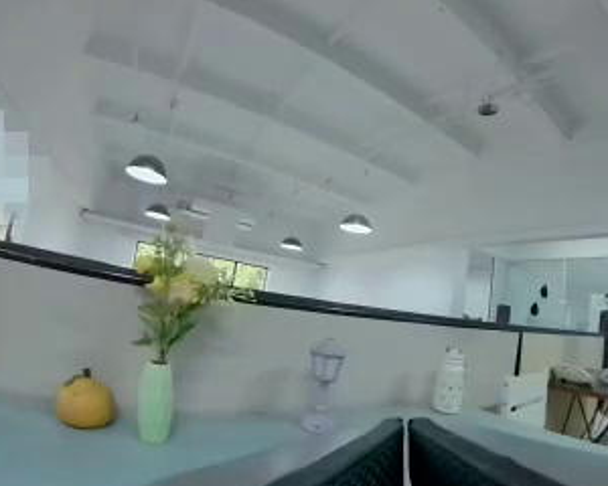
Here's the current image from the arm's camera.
Query: How far does the camera sit from the spot at pixel (369, 15) (m)? Round it.
Result: roughly 2.6 metres
Query: Tell me by how much the spot at pixel (416, 181) is farther from the camera than the spot at pixel (315, 373). Answer in m. Round it.
Result: roughly 4.7 metres
Query: What depth would a depth sensor at the camera report for the spot at pixel (309, 57) (m)? Round it.
Result: roughly 3.3 metres
Query: Depth check: is the spot at pixel (438, 69) in front of the spot at pixel (234, 369) from the camera's point of view? True or false?
Result: false
Query: what depth is the spot at pixel (307, 27) at
Answer in m. Round it.
Result: roughly 3.0 metres
